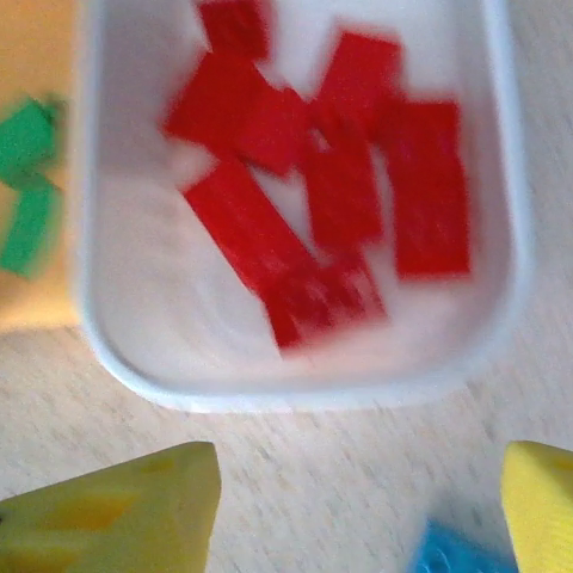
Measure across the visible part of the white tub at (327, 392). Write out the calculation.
Physical size ≈ 16.1 cm
Opposite edges: (82, 208), (527, 195)
Size in pixels = √((527 − 82)² + (208 − 195)²) = 445 px
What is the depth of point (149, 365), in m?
0.172
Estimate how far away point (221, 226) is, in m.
0.212
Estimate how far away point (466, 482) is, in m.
0.201
